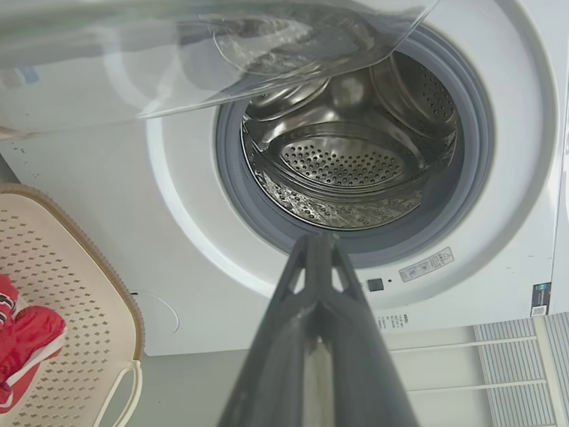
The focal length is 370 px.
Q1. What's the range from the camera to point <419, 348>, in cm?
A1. Maybe 172.4 centimeters.

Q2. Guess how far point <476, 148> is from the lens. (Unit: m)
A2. Roughly 0.433 meters.

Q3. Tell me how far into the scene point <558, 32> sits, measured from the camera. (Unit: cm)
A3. That's 34.7 centimeters.

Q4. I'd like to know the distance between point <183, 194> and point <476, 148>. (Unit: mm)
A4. approx 391 millimeters

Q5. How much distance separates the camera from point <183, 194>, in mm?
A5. Estimated at 534 millimeters.

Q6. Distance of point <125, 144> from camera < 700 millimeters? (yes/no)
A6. Yes.

